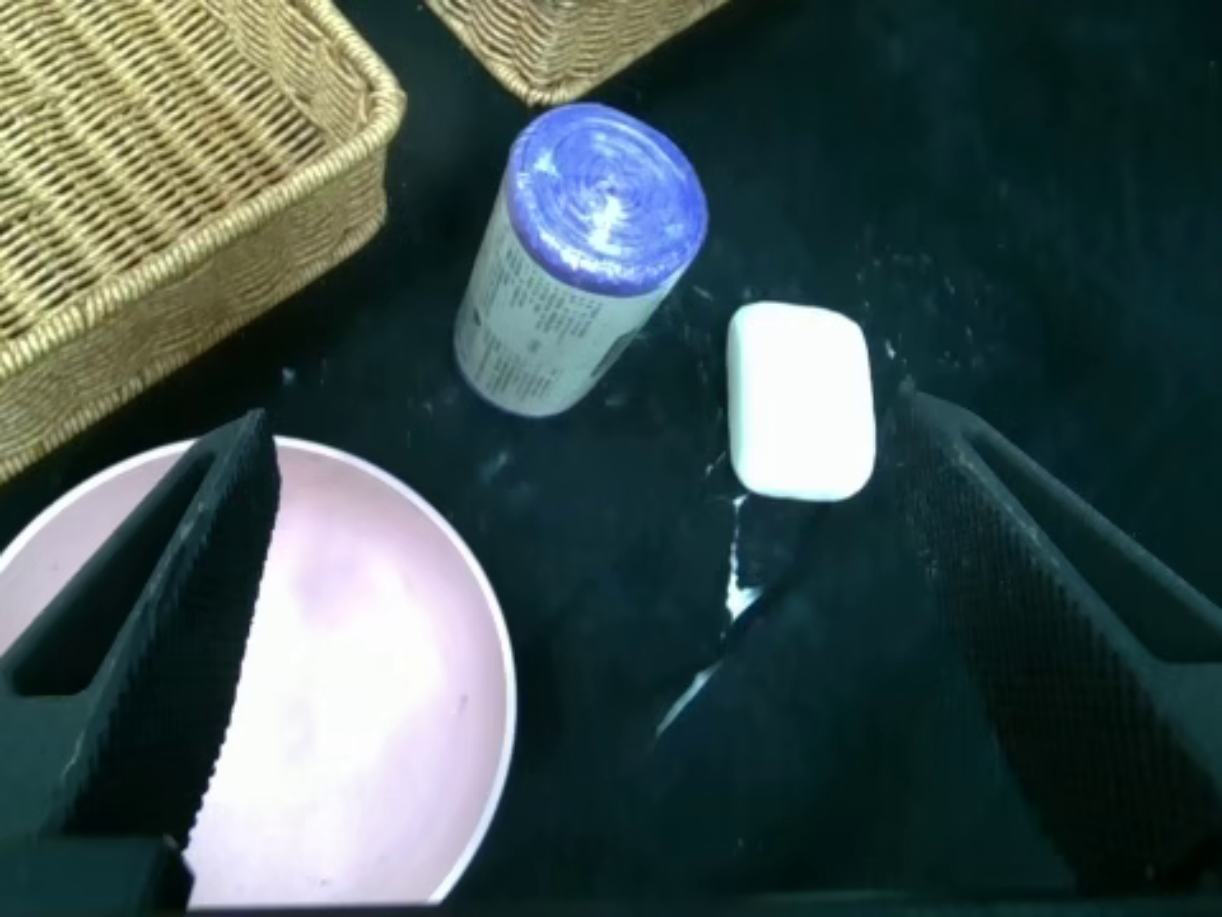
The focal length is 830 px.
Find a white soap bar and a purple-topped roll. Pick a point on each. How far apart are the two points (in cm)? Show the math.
White soap bar: pixel (798, 352), depth ~ 35.6 cm
Purple-topped roll: pixel (594, 238), depth ~ 24.0 cm
Offset in the image plane ~ 10.2 cm
Depth offset = 35.6 - 24.0 = 11.6 cm
Total distance = sqrt(offset in the image plane**2 + depth offset**2) = sqrt(10.2**2 + 11.6**2) = 15.4 cm
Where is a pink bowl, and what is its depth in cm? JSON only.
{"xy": [367, 742], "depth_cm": 28.4}
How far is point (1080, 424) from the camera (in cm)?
40.3
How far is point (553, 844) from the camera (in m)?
0.291
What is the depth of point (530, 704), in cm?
30.5
